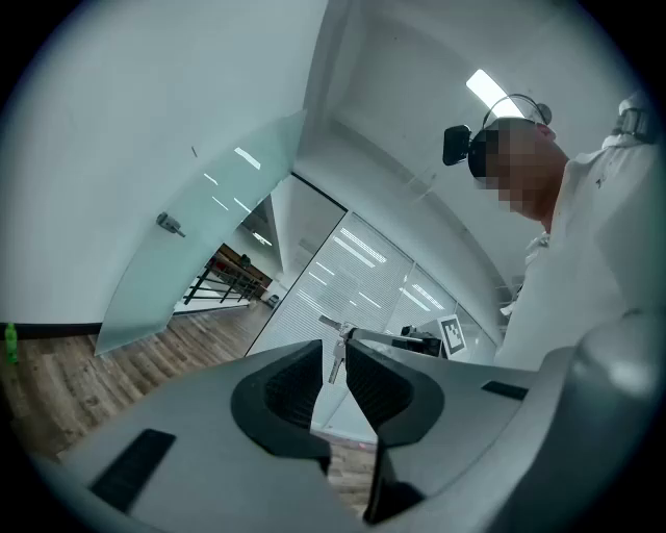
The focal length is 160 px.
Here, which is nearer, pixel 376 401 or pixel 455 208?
pixel 376 401

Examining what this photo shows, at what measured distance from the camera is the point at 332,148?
169.6cm

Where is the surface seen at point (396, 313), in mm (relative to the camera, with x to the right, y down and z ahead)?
(702, 514, 1604)

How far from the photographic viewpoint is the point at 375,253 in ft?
5.463

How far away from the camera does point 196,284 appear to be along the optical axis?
177.7cm

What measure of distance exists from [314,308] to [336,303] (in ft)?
0.694

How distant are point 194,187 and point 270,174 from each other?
2.515 ft

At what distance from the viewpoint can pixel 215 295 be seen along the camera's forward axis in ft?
8.540

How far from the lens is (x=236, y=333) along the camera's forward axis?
250.4 cm

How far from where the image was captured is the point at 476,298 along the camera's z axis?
6.873 feet

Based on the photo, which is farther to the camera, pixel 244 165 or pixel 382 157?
pixel 382 157

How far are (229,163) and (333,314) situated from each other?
4.609 ft

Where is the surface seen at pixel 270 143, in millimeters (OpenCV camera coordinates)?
(-443, -882, 909)

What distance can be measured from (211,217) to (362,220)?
1.409 metres

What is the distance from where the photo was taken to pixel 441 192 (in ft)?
5.676

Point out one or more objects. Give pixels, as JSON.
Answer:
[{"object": "ceiling strip light", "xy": [489, 85]}]

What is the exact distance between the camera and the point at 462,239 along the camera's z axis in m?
2.144

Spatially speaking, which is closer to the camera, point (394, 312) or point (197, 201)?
point (197, 201)
